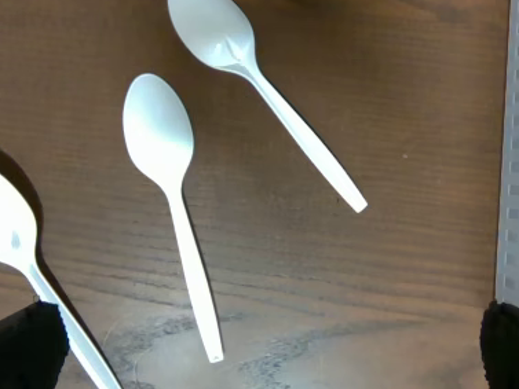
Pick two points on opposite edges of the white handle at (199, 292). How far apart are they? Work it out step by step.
Real size ≈ 10.2 cm
Endpoints: (174, 191), (217, 362)
Apparent size = √((217 − 174)² + (362 − 191)²) = 176 px
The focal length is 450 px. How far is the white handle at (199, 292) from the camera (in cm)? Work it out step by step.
Depth = focal length × real size ÷ apparent size = 450 × 10.2 ÷ 176 = 26.1 cm
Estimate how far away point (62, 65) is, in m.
0.25
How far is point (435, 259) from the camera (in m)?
0.27
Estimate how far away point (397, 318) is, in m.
0.27
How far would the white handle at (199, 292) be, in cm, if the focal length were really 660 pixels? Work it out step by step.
Depth = focal length × real size ÷ apparent size = 660 × 10.2 ÷ 176 = 38.2 cm
